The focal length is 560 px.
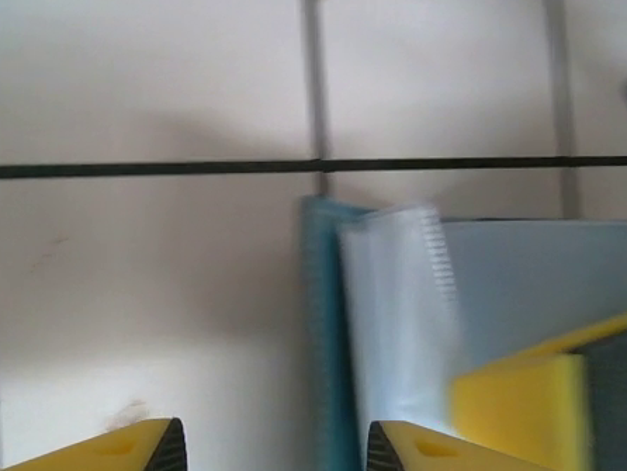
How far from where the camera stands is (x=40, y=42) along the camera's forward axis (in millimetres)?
146

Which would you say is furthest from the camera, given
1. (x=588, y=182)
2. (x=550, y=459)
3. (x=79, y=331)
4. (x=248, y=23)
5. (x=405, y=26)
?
(x=588, y=182)

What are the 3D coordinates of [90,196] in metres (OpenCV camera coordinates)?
(-0.061, -0.011, 0.149)

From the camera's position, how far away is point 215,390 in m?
0.16

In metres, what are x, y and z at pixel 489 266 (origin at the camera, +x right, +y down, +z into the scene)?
(0.056, 0.010, 0.181)

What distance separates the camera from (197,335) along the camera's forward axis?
6.23 inches

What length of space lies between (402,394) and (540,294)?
6.5 cm

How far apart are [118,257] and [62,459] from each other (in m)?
0.08

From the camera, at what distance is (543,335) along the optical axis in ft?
0.61

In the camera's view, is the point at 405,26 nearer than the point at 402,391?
No

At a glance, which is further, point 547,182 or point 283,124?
point 547,182

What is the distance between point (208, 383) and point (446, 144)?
0.366 feet

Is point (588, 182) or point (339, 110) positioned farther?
point (588, 182)

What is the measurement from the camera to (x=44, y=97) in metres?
0.15

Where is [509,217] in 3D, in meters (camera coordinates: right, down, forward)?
(0.069, -0.006, 0.202)

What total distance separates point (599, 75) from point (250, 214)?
151mm

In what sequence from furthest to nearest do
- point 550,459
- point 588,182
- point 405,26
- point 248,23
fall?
point 588,182
point 405,26
point 248,23
point 550,459

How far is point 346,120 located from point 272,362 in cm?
8.0

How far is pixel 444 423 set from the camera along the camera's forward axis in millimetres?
153

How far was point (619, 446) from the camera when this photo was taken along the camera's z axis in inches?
4.58

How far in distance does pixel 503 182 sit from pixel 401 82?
5.2 cm

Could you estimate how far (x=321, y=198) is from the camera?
0.17 meters

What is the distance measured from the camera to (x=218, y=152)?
6.44 inches
